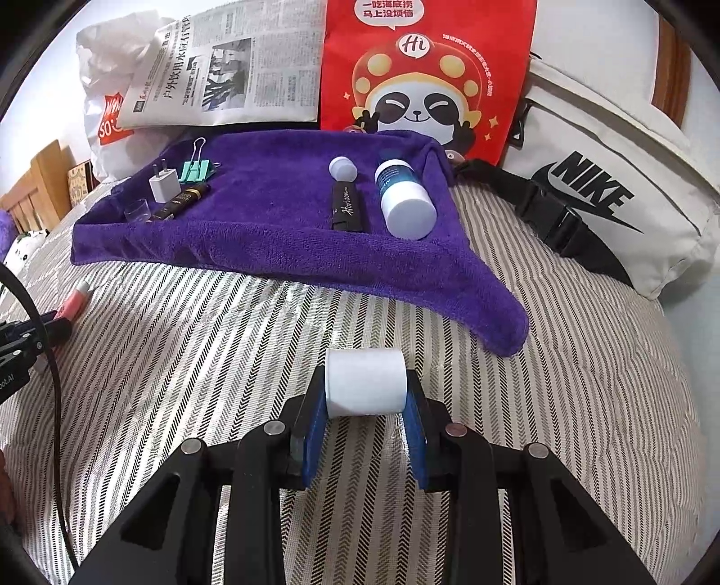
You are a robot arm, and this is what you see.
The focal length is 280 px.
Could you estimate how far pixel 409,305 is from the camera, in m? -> 0.158 metres
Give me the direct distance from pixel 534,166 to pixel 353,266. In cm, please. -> 26.5 centimetres
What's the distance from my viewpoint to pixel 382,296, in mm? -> 160 millimetres
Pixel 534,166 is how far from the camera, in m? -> 0.246 metres
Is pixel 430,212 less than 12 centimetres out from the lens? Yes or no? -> no
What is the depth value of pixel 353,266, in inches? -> 5.6 inches
